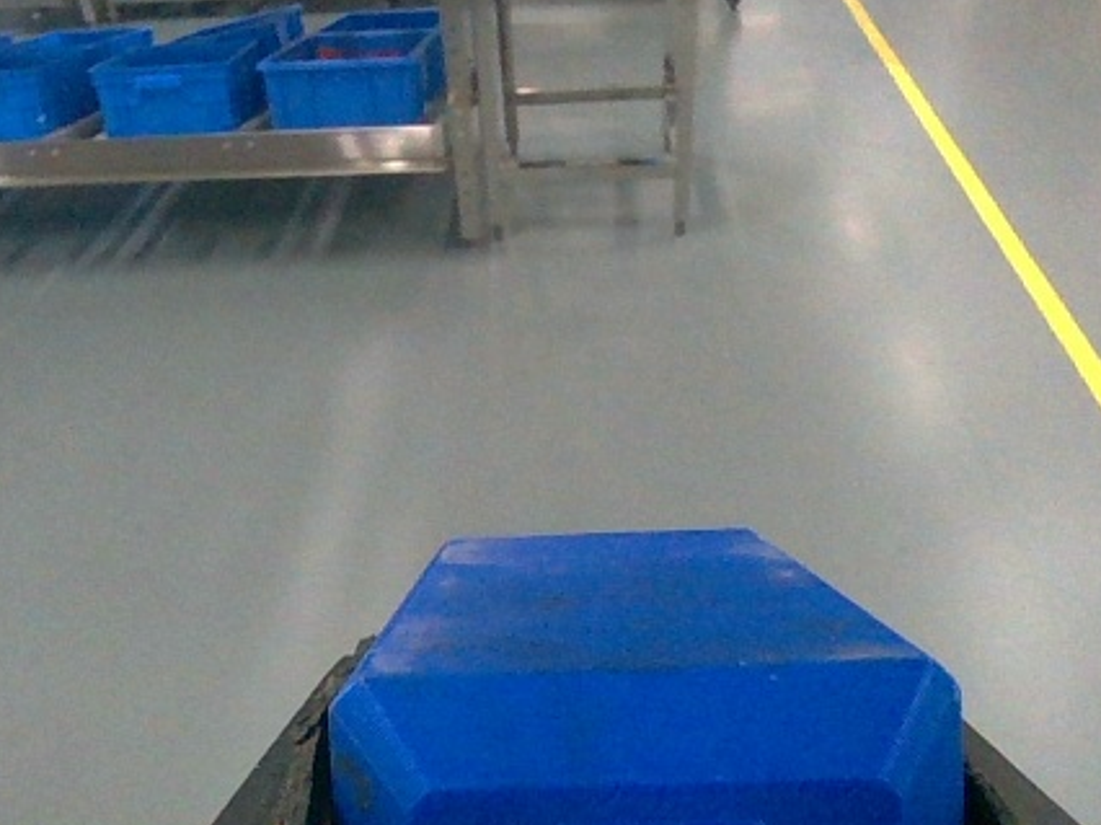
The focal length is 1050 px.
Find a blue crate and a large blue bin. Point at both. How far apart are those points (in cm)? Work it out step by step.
Blue crate: pixel (329, 78), depth ≈ 225.6 cm
Large blue bin: pixel (608, 733), depth ≈ 6.9 cm
Gap across the image ≈ 98.2 cm
Depth gap = 225.6 - 6.9 = 218.7 cm
Straight-line distance = √(gap across the image² + depth gap²) = √(98.2² + 218.7²) = 239.7 cm
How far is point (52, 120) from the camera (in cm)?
242.5
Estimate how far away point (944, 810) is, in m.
0.072
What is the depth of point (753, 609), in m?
0.088
